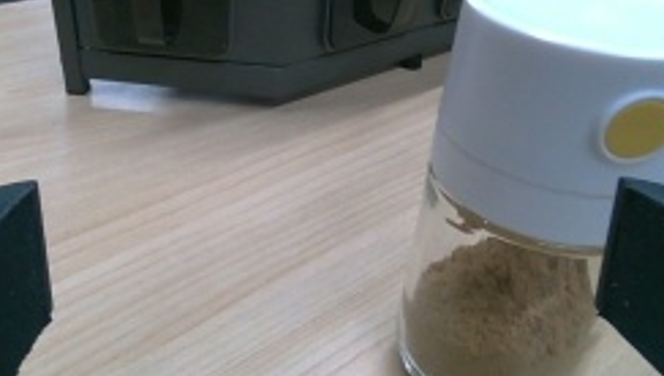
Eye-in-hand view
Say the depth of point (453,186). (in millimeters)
161 mm.
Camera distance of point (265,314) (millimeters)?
211 mm.
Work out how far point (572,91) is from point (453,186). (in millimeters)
41 mm.
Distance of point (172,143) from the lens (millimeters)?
307 mm.
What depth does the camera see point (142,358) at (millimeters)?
188 mm.
